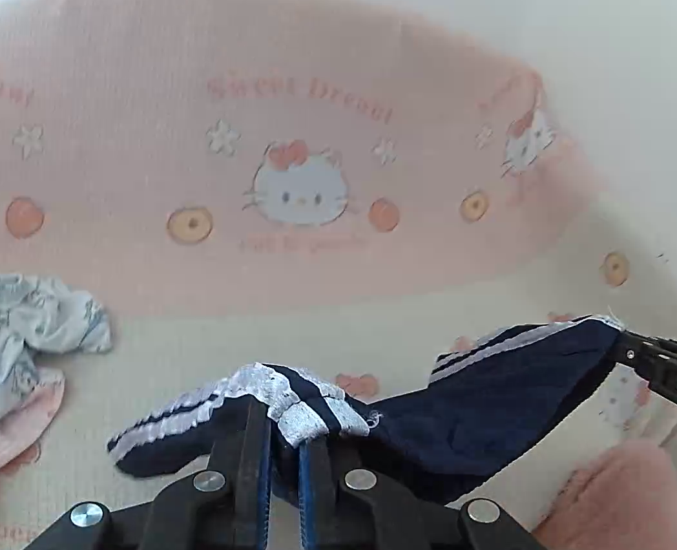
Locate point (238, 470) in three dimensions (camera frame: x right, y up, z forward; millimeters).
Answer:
(-23, -48, 87)

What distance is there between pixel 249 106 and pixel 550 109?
723 mm

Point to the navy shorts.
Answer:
[482,408]

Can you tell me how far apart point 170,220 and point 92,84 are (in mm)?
266

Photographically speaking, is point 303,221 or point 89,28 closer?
point 89,28

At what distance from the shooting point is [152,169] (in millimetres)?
577

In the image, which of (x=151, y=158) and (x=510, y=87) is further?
(x=510, y=87)

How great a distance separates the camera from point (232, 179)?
641 mm

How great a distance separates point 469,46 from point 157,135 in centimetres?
67.9

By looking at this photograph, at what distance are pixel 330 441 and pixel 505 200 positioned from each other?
0.900m

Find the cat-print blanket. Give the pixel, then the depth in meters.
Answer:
(159,285), 0.529 meters

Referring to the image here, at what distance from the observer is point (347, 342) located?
21.76 inches

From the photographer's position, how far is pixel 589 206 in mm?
750

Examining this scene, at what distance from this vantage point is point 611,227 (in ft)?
2.300

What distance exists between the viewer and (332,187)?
0.733 m

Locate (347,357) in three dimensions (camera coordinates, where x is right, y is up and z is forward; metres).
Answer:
(0.014, -0.110, 0.534)

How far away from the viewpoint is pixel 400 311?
2.093ft

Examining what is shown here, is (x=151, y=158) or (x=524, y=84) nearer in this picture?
(x=151, y=158)

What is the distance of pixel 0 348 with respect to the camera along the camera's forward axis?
0.316 meters
